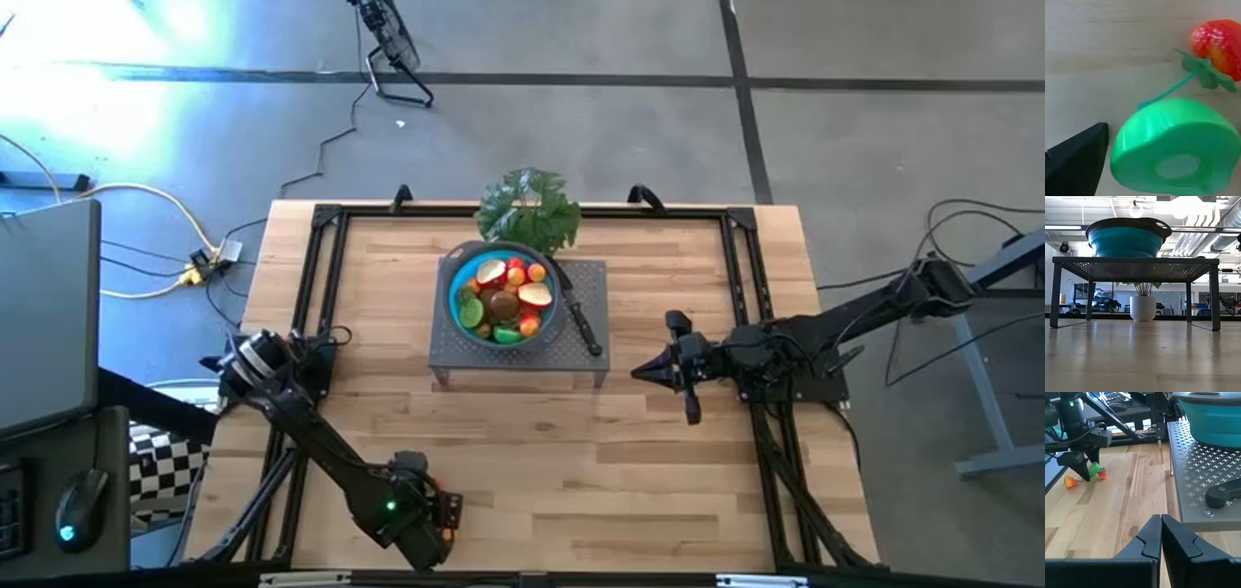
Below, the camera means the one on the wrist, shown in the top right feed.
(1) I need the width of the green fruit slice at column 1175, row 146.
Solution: 2.1 inches
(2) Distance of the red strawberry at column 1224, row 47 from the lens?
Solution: 3.5 inches
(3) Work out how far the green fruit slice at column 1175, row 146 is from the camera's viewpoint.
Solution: 3.4 inches
